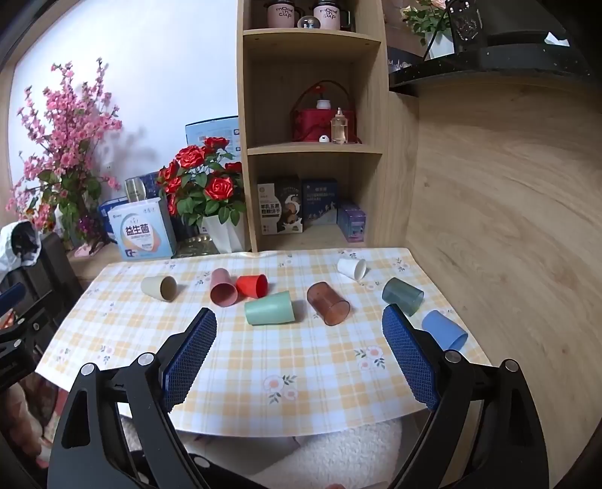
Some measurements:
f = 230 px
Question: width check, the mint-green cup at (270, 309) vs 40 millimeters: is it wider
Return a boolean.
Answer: True

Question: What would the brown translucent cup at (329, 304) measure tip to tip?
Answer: ~108 millimeters

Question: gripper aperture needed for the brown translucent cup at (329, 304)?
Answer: ~62 millimeters

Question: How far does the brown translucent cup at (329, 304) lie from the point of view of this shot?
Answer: ~484 millimeters

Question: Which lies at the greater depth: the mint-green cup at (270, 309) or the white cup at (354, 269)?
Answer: The white cup

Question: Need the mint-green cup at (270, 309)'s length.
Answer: ~104 millimeters

